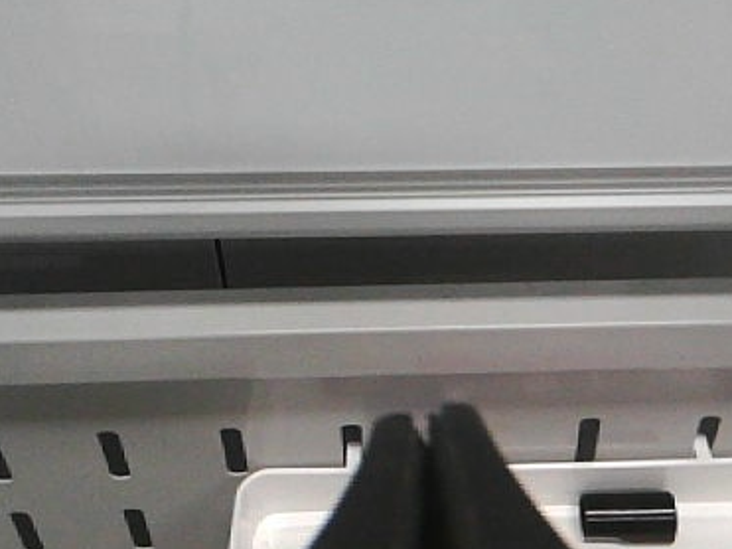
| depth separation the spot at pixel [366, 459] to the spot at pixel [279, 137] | 149 millimeters |
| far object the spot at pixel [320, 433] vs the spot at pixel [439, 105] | the spot at pixel [320, 433] |
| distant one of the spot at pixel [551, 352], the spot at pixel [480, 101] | the spot at pixel [551, 352] |
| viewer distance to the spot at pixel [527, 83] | 235 millimeters |
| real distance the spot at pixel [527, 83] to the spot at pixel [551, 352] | 90 millimeters |
